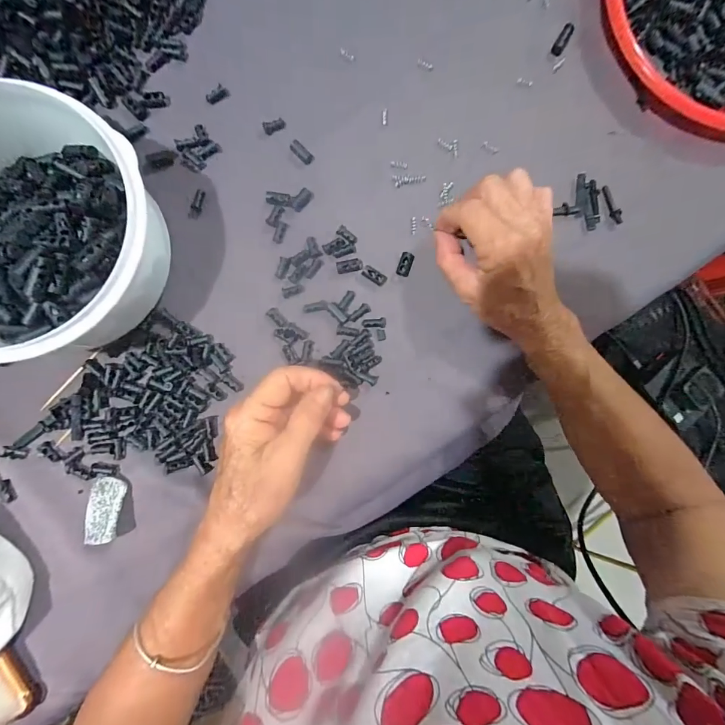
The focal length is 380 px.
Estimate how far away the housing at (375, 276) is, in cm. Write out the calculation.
Endpoints: (362, 268), (385, 282)
Physical span ≈ 2.2 cm
Span in the image = √((385 − 362)² + (282 − 268)²) = 27 px
Distance from the camera = focal length × physical span / span in the image = 380 × 2.2 / 27 = 31.0 cm
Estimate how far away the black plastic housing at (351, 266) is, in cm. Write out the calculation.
Endpoints: (336, 268), (363, 263)
Physical span ≈ 2.2 cm
Span in the image = √((363 − 336)² + (268 − 263)²) = 27 px
Distance from the camera = focal length × physical span / span in the image = 380 × 2.2 / 27 = 31.0 cm
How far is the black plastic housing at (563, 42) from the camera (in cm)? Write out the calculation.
Endpoints: (573, 23), (552, 56)
Physical span ≈ 3.2 cm
Span in the image = √((573 − 552)² + (56 − 23)²) = 39 px
Distance from the camera = focal length × physical span / span in the image = 380 × 3.2 / 39 = 31.2 cm
